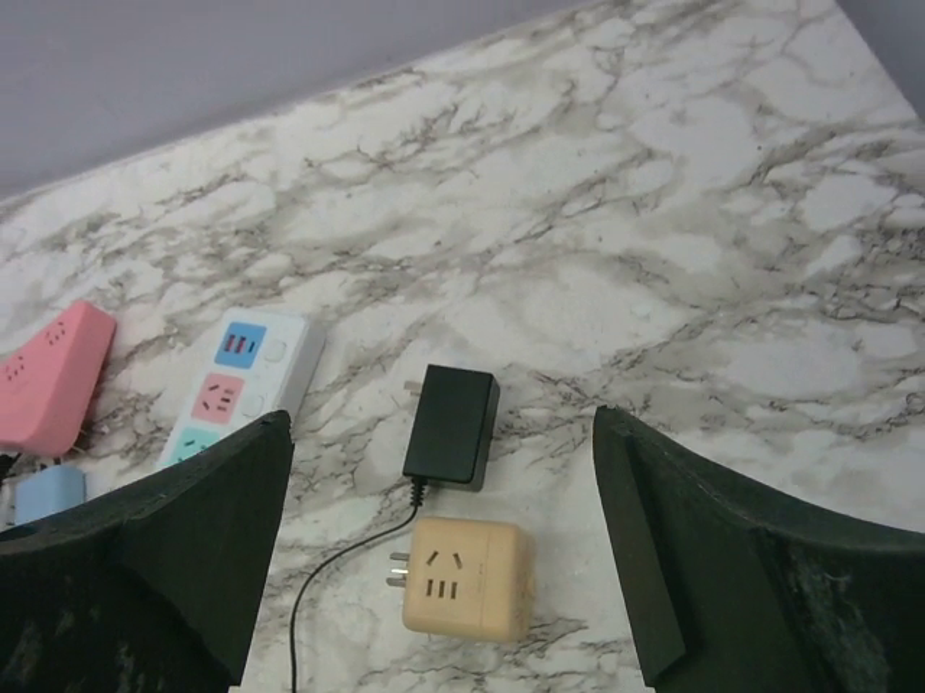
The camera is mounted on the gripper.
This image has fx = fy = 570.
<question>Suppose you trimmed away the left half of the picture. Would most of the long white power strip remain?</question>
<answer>no</answer>
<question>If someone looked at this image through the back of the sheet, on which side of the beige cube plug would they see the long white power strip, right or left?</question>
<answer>right</answer>
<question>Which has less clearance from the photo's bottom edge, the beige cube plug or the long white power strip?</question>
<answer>the beige cube plug</answer>
